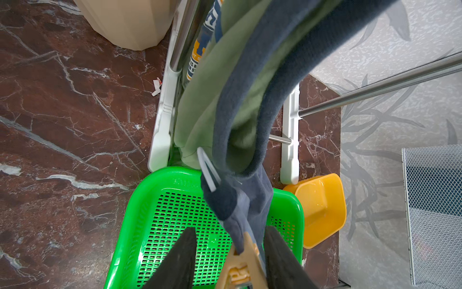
To get to the clothespin located at (241, 265), must the basket located at (135, 200) move right or left in the picture?
A) right
B) left
Answer:
A
to bring the basket located at (135, 200) to the clothespin located at (241, 265), closer to camera or farther from camera?
A) closer
B) farther
Answer:
A
